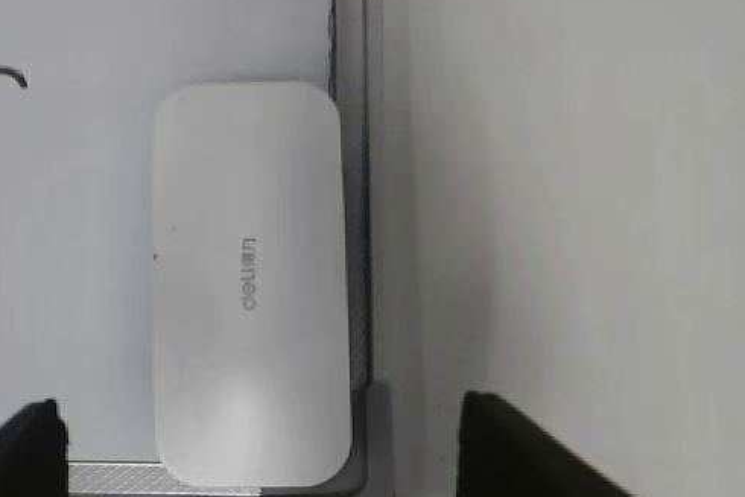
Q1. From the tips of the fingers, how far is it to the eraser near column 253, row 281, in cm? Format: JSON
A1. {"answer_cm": 11.6}

